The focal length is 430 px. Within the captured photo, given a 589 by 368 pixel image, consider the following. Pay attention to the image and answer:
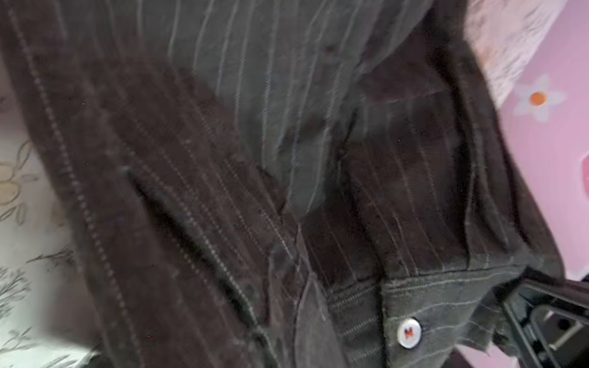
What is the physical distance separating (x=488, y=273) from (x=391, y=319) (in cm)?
4.6

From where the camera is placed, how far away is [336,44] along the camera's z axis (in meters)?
0.168

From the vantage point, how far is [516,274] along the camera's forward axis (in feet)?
0.677

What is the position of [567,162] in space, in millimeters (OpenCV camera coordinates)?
(362, -31, 663)

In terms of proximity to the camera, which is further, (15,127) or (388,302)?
(388,302)

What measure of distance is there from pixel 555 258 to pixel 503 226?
33 mm

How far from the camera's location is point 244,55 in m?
0.133

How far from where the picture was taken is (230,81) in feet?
0.440

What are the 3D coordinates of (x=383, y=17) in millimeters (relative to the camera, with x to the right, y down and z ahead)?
(36, -66, 187)

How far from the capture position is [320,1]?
147 millimetres

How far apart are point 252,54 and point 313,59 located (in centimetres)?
3.5

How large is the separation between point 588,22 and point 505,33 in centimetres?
26.9

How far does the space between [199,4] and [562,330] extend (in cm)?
20.9

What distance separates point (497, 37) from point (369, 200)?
1.005 ft

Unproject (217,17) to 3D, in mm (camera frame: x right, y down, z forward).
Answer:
(-22, -44, 117)

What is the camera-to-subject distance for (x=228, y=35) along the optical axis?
0.124 metres

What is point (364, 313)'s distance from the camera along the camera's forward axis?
183mm

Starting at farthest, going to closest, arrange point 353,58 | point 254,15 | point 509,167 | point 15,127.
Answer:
1. point 509,167
2. point 353,58
3. point 254,15
4. point 15,127

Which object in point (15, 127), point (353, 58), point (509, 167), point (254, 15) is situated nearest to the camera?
point (15, 127)

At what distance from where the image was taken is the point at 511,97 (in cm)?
67.9

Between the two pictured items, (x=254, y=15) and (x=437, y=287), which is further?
(x=437, y=287)

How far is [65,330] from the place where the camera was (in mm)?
160

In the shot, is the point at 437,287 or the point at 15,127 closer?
the point at 15,127
